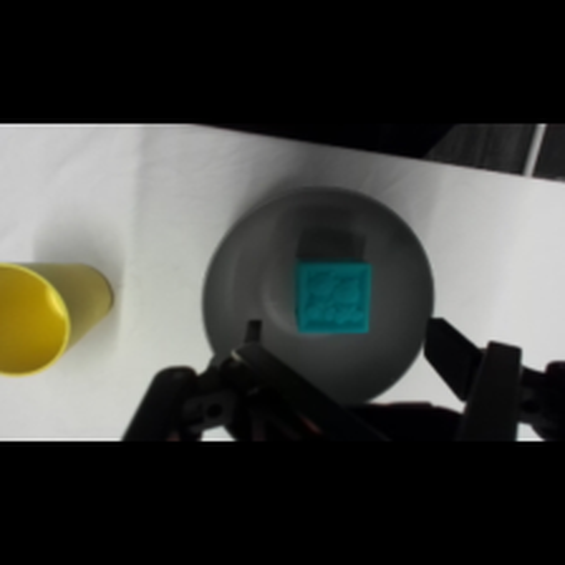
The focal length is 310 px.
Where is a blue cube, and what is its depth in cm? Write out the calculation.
Position in the image: (334, 298)
Endpoints: (298, 298), (369, 298)
Apparent span = 369 - 298 = 71 px
Physical span ≈ 5.3 cm
Depth = focal length × physical span / apparent span = 310 × 5.3 / 71 = 23.1 cm
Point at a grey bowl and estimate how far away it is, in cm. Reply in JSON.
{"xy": [250, 273], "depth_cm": 27.4}
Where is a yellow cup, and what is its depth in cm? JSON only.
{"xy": [44, 308], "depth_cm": 26.9}
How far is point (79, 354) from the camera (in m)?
0.290
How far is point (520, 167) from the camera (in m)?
1.162
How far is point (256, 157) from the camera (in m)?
0.264
